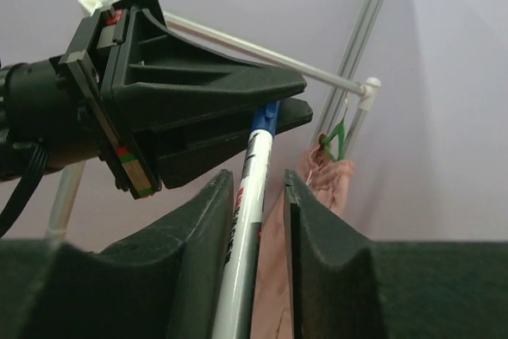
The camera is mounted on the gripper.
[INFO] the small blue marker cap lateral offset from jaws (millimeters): 2 to the right
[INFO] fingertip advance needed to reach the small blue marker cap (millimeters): 31
